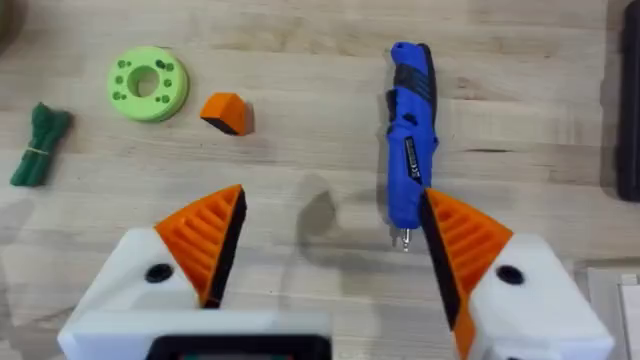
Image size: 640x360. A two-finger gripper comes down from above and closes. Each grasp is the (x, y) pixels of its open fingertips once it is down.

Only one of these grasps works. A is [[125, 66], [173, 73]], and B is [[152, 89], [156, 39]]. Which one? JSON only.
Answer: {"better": "B", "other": "too_narrow"}

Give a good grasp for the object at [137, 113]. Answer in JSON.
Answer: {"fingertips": [[151, 88], [177, 49]]}

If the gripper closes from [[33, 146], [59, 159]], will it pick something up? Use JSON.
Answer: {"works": true}

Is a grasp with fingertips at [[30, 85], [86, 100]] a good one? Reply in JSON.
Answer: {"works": false, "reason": "misses"}

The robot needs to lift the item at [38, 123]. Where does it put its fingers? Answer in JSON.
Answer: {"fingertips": [[24, 143], [68, 161]]}

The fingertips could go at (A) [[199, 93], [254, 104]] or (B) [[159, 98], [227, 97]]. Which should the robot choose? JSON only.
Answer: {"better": "A", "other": "finger_hits_object"}

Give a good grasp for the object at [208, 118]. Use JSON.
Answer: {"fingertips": [[188, 113], [257, 110]]}

